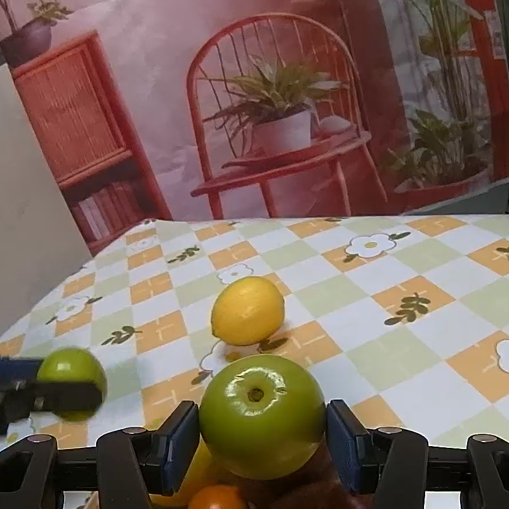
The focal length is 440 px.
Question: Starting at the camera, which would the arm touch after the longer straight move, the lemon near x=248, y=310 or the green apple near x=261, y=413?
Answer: the lemon

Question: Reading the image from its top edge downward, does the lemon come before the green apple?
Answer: yes

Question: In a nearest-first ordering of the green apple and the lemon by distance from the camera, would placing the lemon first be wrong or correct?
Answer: wrong

